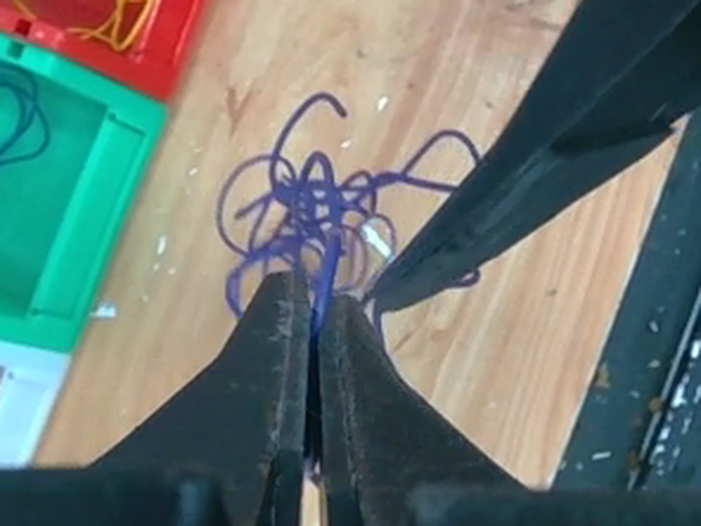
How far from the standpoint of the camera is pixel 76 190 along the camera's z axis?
0.448 meters

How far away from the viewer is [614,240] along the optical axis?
19.11 inches

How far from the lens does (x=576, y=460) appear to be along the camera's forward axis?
488 millimetres

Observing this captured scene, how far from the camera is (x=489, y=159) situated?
0.517ft

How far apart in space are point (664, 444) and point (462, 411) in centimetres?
9.4

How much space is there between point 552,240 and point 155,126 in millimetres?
192

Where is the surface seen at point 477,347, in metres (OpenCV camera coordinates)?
(0.059, 0.039, 0.488)

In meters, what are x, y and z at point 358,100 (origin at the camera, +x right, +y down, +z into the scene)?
(0.004, -0.078, 0.489)

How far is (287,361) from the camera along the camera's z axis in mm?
110

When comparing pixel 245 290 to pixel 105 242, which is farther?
pixel 245 290

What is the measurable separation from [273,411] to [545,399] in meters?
0.406

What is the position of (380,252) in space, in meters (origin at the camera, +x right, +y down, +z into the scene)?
(0.014, -0.006, 0.489)

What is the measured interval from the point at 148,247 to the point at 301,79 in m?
0.110

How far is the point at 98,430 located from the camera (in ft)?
1.620

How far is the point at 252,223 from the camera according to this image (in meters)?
0.491

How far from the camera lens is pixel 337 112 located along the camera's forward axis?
489 millimetres

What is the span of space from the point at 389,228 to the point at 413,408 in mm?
391

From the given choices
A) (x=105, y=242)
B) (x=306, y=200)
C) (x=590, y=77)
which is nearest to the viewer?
(x=590, y=77)

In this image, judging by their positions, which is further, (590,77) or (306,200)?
(306,200)

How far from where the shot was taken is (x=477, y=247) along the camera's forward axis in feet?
0.566

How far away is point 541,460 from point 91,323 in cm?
22.2

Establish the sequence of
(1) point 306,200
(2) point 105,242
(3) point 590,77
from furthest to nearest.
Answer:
(1) point 306,200 → (2) point 105,242 → (3) point 590,77
